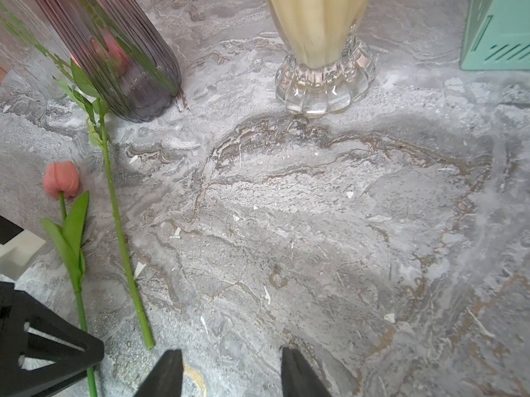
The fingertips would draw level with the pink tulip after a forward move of 9 inches.
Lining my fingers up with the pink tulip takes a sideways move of 8 inches left.
